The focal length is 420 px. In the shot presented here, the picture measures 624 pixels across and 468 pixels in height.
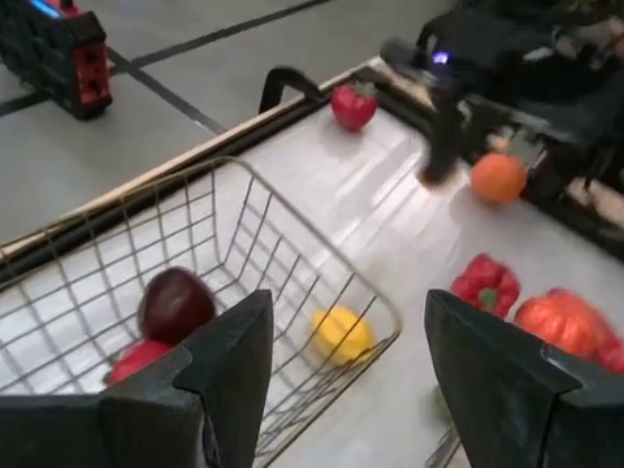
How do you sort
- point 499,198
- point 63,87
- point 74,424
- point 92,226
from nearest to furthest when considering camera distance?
point 74,424
point 92,226
point 499,198
point 63,87

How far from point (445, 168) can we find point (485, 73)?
0.266 feet

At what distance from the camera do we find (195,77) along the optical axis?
2.27 m

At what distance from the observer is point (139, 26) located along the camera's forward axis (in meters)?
2.47

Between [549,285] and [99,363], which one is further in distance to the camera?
[549,285]

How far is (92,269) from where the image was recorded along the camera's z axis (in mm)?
421

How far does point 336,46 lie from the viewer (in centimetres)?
294.1

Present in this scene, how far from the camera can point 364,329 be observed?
40.3 centimetres

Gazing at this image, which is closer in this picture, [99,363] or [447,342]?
[447,342]

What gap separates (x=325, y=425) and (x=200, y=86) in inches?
85.28

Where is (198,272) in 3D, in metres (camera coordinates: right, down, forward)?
(-0.122, 0.041, 0.450)

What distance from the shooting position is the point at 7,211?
1.46 meters

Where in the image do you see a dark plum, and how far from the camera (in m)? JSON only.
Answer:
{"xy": [178, 306], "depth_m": 0.350}

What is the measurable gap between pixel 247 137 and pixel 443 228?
30.6cm

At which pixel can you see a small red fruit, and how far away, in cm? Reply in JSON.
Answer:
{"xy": [352, 104], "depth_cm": 65.1}

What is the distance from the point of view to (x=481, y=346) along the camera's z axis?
3.02 inches

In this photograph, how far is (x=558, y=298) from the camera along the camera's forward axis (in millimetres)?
487

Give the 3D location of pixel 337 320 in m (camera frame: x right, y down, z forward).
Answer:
(0.024, 0.083, 0.406)

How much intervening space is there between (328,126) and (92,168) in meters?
1.36
